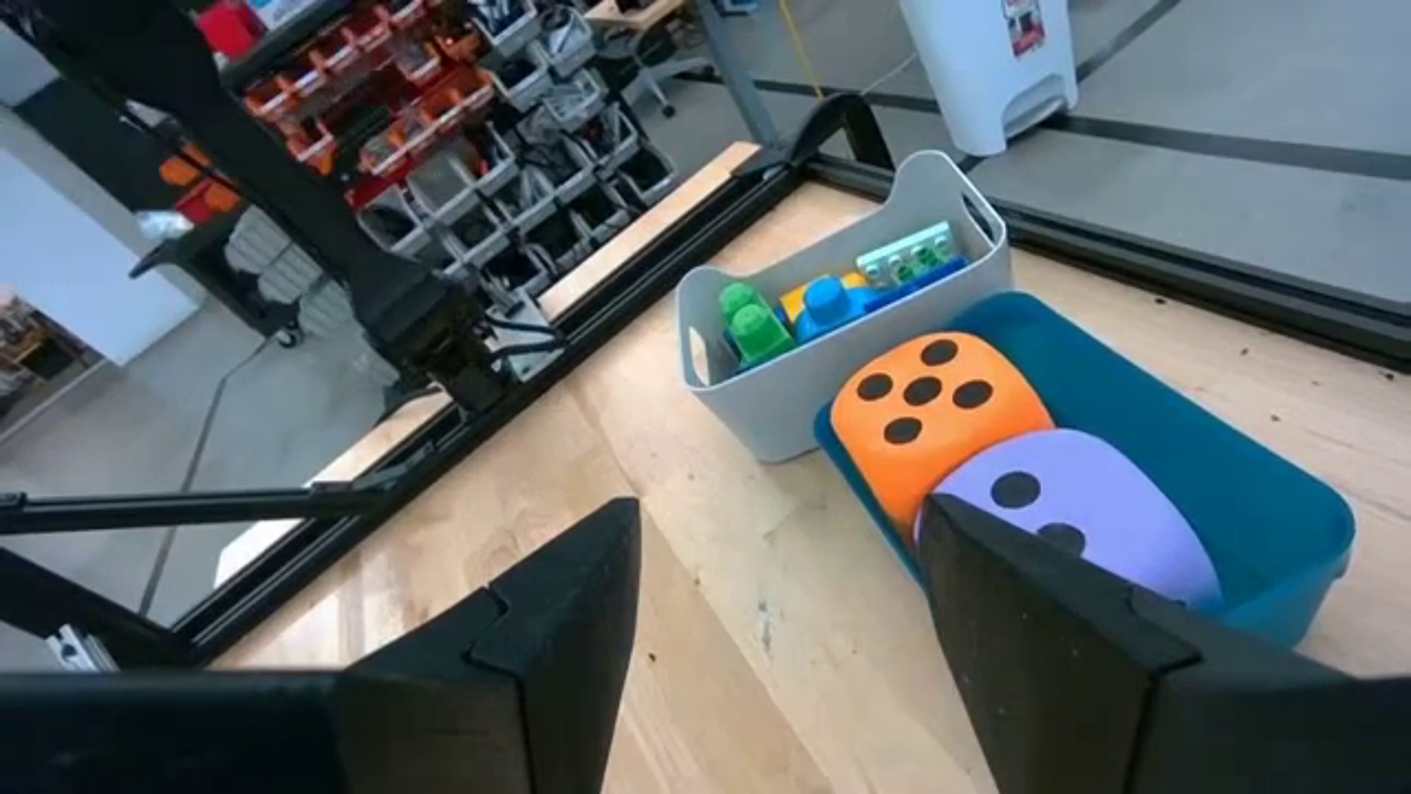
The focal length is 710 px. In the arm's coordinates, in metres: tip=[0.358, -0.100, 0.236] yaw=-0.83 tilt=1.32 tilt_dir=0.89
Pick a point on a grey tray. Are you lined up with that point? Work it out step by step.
Grey tray: pixel (772, 398)
Where the gripper would land, going straight down: below the picture
Error right in the picture ≈ -0.060 m
Error up in the picture ≈ 0.246 m
Picture right, in the arm's axes = (cos(yaw), sin(yaw)) = (cos(-0.83), sin(-0.83)) = (0.675, -0.738)
Picture up, in the arm's axes = (-sin(yaw), cos(yaw)) = (0.738, 0.675)
Move = error right · picture right + error up · picture up = -0.060 · (0.675, -0.738) + 0.246 · (0.738, 0.675) = (0.141, 0.210) m
Goal = tip + move = (0.358, -0.100) + (0.141, 0.210) = (0.499, 0.110) m
Distance to move = √(0.141² + 0.210²) = 0.253 m
Lined up (within 0.02 m)? 0.253 ≥ 0.02, so no
